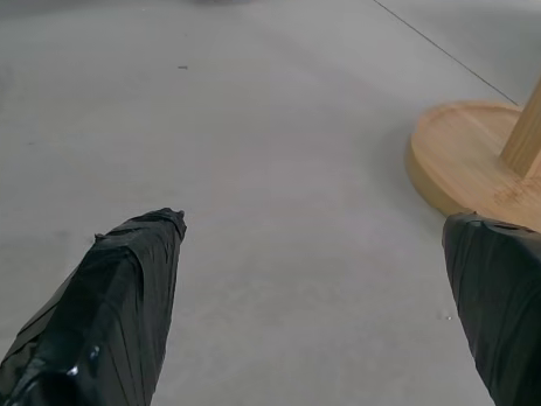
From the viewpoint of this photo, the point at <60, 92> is 26.8 centimeters away.
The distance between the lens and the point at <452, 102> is 28.8 centimeters.
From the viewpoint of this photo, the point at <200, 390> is 14.9 centimeters away.
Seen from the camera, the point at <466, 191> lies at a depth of 22.6 centimeters.
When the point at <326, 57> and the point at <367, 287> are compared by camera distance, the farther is the point at <326, 57>.
